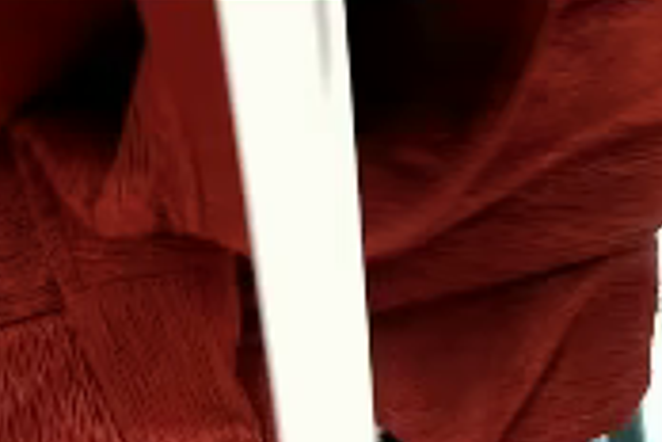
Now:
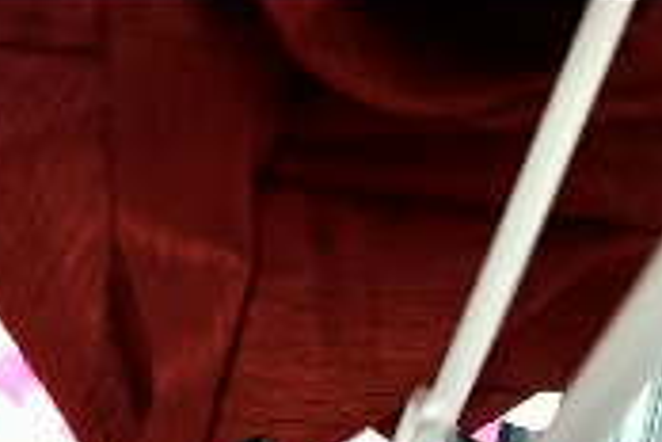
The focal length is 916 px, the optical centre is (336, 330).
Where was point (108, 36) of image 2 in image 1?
[59, 289]
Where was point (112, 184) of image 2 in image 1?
[109, 414]
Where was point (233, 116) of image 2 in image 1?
[190, 312]
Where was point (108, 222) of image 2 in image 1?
out of view
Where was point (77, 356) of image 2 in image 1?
out of view
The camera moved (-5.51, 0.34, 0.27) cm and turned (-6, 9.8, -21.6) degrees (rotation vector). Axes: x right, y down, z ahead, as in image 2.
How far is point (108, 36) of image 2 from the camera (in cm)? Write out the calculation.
In image 1: (59, 289)
Lens distortion: small
With the camera's turn undone = (59, 289) rotated by (6, -9.8, 21.6) degrees = (-68, 49)
Shift in x = -68 − 108 = -176 px
Pixels from centre = -68 − 336 = -404 px
Depth = (focal length × move right − pixels from centre × move ahead) / shift = (916 × (-5.51) − (-404) × 0.27) / (-176) = (-5047.16 − (-109.08)) / (-176) = -4938.08 / (-176) = 28.1 cm
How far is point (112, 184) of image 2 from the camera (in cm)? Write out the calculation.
In image 1: (109, 414)
Lens distortion: small
With the camera's turn undone = (109, 414) rotated by (6, -9.8, 21.6) degrees = (-61, 197)
Shift in x = -61 − 112 = -173 px
Pixels from centre = -61 − 336 = -397 px
Depth = (focal length × move right − pixels from centre × move ahead) / shift = (916 × (-5.51) − (-397) × 0.27) / (-173) = (-5047.16 − (-107.19)) / (-173) = -4939.97 / (-173) = 28.6 cm
